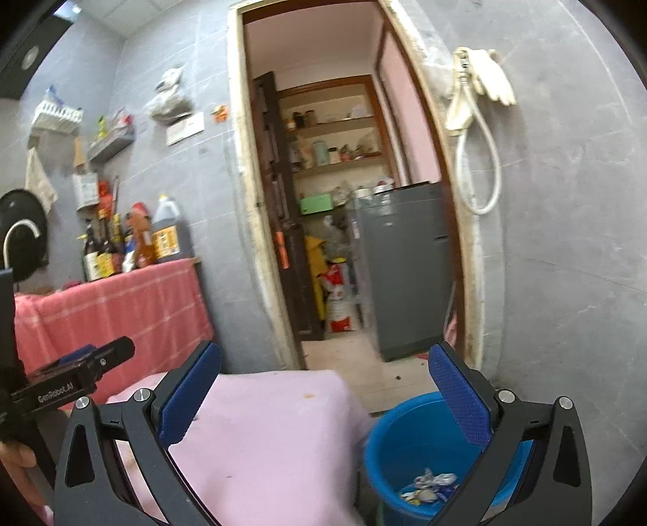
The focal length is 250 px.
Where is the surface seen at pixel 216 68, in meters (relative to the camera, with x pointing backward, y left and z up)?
(-0.686, 0.416, 0.806)

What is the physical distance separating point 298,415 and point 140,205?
0.937 metres

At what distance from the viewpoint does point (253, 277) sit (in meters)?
0.812

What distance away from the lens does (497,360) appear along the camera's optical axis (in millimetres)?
775

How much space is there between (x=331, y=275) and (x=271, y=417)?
1442 mm

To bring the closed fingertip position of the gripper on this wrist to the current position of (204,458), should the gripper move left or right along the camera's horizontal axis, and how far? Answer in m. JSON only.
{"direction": "left", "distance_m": 0.143}

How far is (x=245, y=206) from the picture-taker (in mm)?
779

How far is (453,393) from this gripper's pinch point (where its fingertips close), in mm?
73

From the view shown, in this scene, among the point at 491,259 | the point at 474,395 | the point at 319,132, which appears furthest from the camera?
the point at 319,132

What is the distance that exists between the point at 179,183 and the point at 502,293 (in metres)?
1.258

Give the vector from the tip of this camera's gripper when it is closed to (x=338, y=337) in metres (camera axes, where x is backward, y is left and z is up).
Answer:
(-1.553, -0.120, -0.428)

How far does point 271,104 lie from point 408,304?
1.606m

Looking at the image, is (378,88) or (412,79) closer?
(412,79)

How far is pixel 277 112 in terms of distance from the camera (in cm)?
149.5

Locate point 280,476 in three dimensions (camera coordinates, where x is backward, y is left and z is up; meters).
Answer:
(-0.192, 0.042, -0.217)

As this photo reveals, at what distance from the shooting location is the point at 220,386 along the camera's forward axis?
0.399m

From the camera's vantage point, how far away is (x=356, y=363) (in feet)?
4.285

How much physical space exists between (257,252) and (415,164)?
1.351 m

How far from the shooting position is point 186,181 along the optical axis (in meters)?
0.770

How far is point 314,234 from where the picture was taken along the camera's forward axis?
183.0 centimetres

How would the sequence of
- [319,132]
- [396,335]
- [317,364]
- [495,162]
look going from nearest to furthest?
[495,162]
[396,335]
[317,364]
[319,132]

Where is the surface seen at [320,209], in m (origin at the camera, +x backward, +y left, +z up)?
(-1.850, 0.006, 0.457)

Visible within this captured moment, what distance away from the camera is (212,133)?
0.737 metres

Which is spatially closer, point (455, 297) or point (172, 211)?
point (172, 211)

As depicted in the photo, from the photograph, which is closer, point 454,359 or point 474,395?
point 474,395

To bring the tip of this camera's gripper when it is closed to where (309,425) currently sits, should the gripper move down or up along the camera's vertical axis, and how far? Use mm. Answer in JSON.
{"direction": "down", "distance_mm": 162}

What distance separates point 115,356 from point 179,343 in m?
0.568
